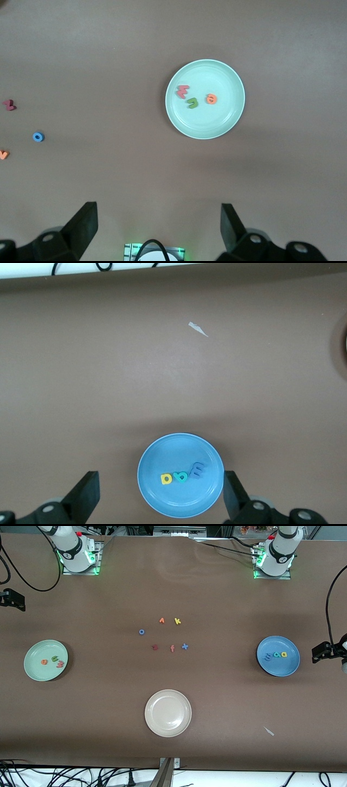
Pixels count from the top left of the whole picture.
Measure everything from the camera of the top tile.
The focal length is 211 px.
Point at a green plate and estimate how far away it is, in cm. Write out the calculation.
Pixel: (227, 120)
Opposite edges: (165, 99), (245, 99)
Size in pixels = 245 - 165 = 80 px
Actual size: about 19.8 cm
Distance from the camera = focal length * actual size / size in pixels = 211 * 19.8 / 80 = 52.2 cm
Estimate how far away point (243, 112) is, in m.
0.56
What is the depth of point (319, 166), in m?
0.60
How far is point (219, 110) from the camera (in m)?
0.55
